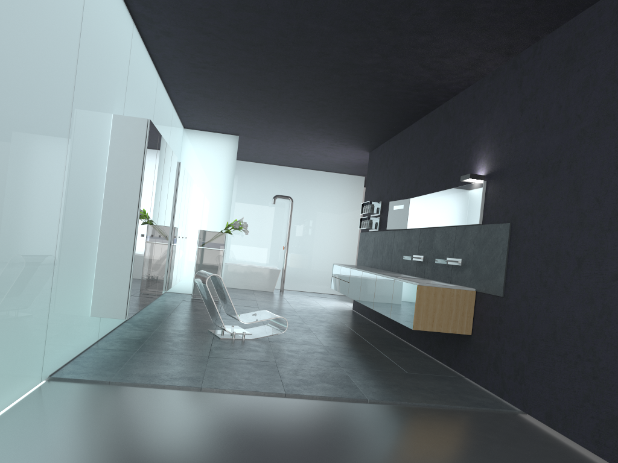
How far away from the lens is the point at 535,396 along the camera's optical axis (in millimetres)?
4990

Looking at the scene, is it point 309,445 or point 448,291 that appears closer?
point 309,445

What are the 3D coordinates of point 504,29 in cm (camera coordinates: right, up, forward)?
(199, 218, 546)

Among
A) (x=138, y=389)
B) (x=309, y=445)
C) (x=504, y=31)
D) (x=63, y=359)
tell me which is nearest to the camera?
(x=309, y=445)

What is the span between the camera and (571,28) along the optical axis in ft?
16.6

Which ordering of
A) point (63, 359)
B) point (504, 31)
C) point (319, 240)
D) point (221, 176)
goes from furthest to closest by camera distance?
point (319, 240) > point (221, 176) > point (504, 31) > point (63, 359)

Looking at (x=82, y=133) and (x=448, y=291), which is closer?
(x=82, y=133)

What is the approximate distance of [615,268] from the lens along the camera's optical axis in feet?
13.5

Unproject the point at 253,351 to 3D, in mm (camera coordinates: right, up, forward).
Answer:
(-688, -1347, 6667)

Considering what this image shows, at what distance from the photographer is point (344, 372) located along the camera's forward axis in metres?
6.05

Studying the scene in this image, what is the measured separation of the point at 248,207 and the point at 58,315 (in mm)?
11673

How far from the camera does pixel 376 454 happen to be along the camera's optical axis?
3.71 meters

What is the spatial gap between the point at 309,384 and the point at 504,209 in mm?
2883

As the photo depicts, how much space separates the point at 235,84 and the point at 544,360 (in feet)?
19.7

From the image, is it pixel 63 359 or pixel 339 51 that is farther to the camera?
pixel 339 51

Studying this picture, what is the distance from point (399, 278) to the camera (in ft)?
23.5

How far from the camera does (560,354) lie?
4681 mm

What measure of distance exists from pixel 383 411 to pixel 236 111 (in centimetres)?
701

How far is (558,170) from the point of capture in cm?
502

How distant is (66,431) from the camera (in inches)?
139

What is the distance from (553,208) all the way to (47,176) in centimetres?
440

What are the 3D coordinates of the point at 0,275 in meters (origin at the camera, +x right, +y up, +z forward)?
(-1.99, -0.21, 3.45)

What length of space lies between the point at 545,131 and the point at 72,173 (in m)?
4.49
